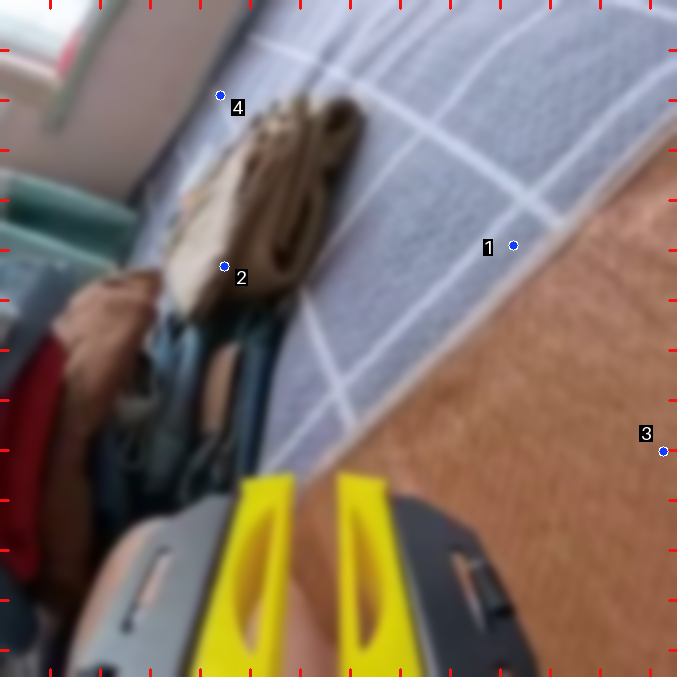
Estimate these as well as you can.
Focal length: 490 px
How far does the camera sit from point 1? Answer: 395 mm
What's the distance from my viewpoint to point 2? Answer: 636 mm
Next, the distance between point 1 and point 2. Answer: 374 mm
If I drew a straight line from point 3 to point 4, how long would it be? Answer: 1769 mm
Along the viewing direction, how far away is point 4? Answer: 1640 mm
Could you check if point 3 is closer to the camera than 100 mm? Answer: nope
